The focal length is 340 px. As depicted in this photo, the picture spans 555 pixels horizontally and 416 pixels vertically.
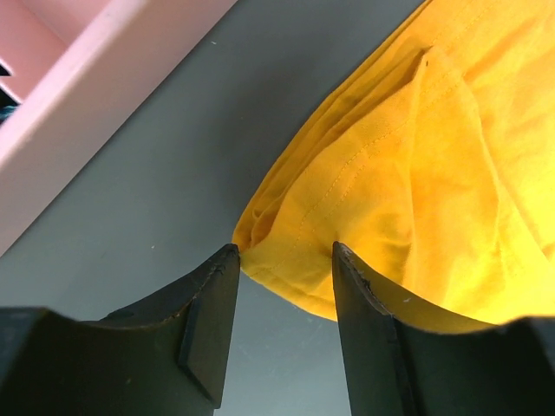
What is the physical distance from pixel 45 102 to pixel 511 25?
0.181 m

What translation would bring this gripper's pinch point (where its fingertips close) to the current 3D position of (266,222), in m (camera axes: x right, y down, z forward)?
(-0.008, -0.013, 0.002)

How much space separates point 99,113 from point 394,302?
9.6cm

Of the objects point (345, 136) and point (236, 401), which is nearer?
point (345, 136)

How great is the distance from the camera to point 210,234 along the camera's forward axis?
0.161 metres

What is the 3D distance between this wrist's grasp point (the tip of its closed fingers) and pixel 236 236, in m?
0.025

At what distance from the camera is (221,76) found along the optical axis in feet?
0.479

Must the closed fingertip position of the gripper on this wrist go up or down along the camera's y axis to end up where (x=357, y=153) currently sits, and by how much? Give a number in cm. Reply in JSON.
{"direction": "up", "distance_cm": 4.2}

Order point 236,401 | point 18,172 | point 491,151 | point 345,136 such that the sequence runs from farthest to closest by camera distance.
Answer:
point 236,401
point 491,151
point 345,136
point 18,172

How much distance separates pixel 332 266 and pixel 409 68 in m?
0.090

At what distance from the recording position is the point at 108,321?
6.7 centimetres

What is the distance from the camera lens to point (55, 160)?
97 mm

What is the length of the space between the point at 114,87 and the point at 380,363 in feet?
0.309

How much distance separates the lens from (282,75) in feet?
0.485

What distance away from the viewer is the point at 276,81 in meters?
0.148

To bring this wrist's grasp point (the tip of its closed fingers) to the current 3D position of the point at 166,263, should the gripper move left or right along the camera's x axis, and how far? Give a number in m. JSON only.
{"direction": "left", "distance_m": 0.057}

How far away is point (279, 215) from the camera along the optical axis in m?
0.143

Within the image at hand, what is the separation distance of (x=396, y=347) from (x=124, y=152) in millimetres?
136

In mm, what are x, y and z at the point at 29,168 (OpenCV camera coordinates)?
(-63, -10, 83)

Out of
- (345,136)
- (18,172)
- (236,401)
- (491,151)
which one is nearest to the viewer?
(18,172)

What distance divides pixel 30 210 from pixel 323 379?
16.2cm

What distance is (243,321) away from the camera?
17.4cm

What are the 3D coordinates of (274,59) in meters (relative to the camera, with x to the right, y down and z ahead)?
(-0.003, -0.065, 0.146)

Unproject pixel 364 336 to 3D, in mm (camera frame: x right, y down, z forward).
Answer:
(21, 33, 86)

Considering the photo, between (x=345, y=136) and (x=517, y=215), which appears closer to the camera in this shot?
(x=345, y=136)

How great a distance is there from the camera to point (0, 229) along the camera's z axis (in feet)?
0.363

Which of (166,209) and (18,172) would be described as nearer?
(18,172)
